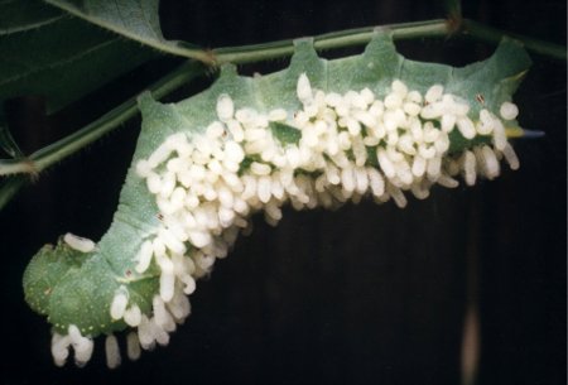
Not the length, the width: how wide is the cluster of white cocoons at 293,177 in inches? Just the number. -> 0.6
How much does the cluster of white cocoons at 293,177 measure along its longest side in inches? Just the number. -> 2.3
